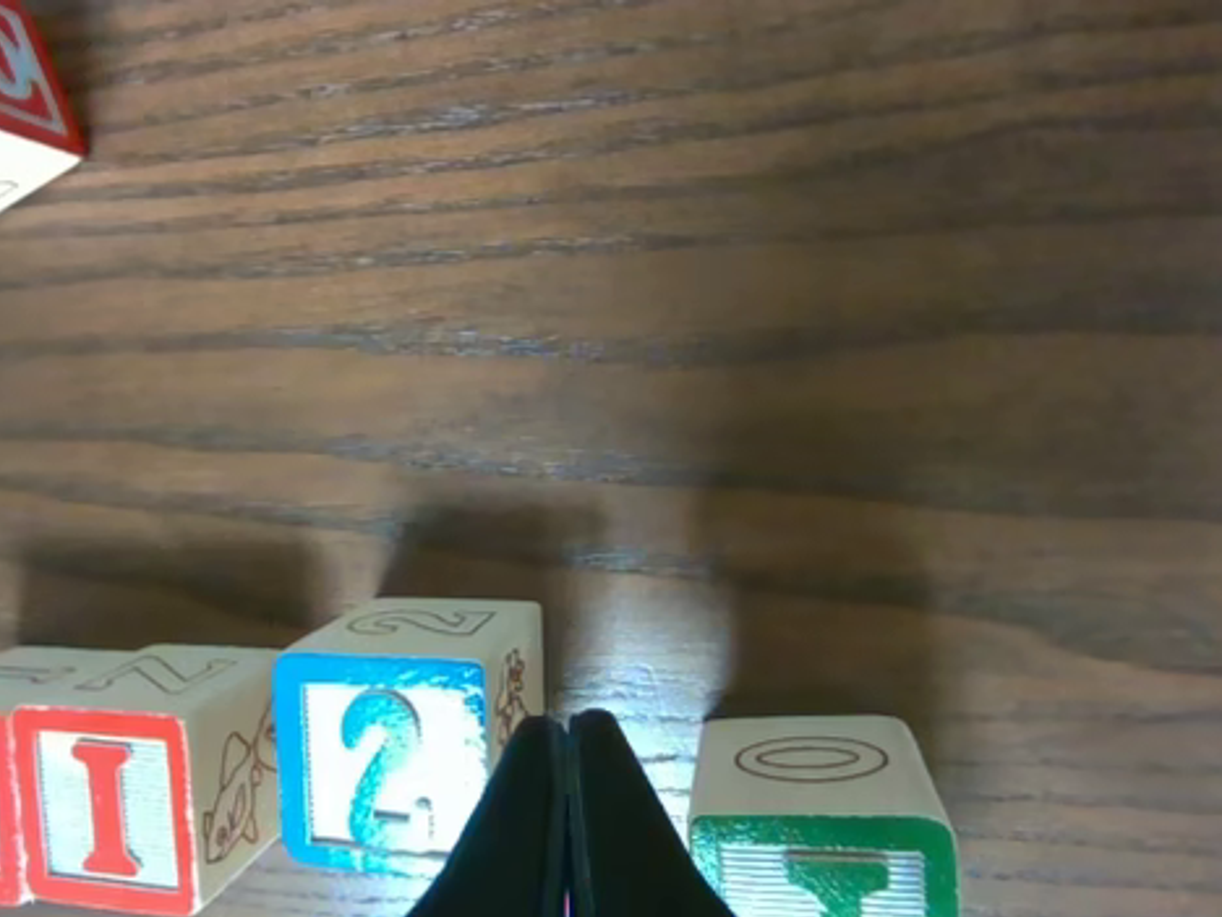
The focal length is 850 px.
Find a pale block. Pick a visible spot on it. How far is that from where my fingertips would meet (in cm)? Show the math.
Where the fingertips would meet: at (554, 778), depth ≈ 9.5 cm
Pale block: at (411, 683), depth ≈ 10.6 cm
Ahead = object depth - fingertip depth = 10.6 - 9.5 = 1.1 cm
Right of the fingertips ≈ -1.8 cm
Down from the fingertips ≈ -0.8 cm
Total distance = √(ahead² + right² + down²) = √(1.1² + (-1.8)² + (-0.8)²) = 2.3 cm
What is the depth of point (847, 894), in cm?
9.6
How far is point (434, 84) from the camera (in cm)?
13.1
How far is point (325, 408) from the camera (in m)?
0.140
